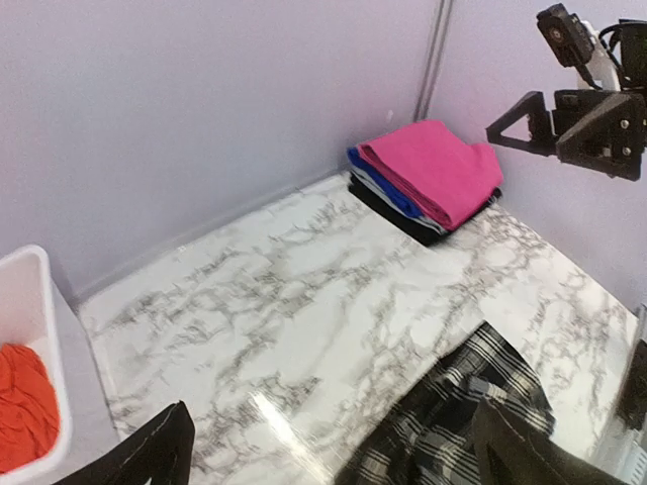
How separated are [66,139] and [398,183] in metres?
0.554

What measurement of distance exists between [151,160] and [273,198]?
26.3cm

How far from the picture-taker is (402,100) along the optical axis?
75.5cm

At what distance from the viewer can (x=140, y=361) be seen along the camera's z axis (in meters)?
0.408

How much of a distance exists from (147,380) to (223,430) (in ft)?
0.422

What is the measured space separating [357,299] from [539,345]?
1.029ft

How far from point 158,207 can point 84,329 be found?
0.758ft

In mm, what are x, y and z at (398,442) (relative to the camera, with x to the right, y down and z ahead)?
(75, 209, 324)

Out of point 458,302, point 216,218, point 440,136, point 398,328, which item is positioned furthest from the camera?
point 440,136

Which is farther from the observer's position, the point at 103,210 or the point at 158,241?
the point at 158,241

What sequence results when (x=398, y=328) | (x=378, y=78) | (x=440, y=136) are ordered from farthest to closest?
(x=440, y=136) > (x=378, y=78) > (x=398, y=328)

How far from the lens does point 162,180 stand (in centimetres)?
47.7

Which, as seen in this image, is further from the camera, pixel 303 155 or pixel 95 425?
pixel 303 155

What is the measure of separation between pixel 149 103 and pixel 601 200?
2.700 ft

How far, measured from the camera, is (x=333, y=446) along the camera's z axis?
1.191 feet

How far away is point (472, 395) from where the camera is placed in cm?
33.2

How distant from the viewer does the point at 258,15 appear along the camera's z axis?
0.407m

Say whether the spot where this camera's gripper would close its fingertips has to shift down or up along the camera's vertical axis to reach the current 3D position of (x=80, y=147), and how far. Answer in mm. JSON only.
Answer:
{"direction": "up", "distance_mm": 188}

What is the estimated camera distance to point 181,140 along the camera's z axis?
46.1cm

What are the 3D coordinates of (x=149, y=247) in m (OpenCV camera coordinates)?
(-0.311, -0.004, 0.531)

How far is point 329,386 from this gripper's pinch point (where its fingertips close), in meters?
0.346

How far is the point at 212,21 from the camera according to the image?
1.220 feet

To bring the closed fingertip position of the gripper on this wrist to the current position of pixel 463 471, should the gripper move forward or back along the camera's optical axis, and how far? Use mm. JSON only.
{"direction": "forward", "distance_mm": 203}

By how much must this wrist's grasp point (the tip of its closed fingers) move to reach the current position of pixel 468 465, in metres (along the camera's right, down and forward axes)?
(0.150, 0.181, 0.206)

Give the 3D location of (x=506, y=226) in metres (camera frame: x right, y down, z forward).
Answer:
(0.378, -0.048, 0.661)

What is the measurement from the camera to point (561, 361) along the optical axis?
45.0 centimetres

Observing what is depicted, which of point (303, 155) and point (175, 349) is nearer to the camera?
point (175, 349)
